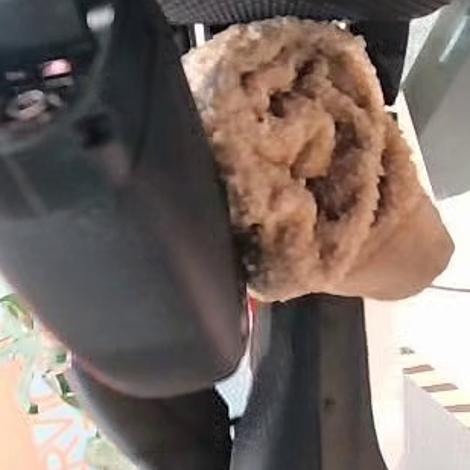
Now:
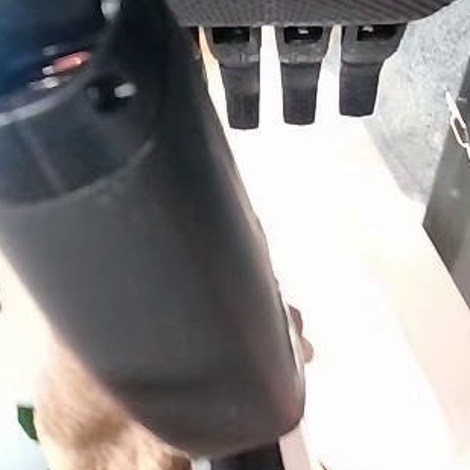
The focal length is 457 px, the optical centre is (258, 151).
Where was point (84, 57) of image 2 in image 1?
moved
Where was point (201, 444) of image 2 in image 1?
on the gripper
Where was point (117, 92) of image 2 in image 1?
on the gripper
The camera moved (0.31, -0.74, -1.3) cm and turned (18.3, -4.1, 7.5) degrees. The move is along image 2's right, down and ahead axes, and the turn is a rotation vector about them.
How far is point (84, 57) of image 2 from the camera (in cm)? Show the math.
Match in image 1: it moved, so can't triangulate
Depth ≈ 6.1 cm
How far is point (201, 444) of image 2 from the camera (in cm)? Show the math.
Match in image 1: it moves with the camera, so can't triangulate
Depth ≈ 10.7 cm
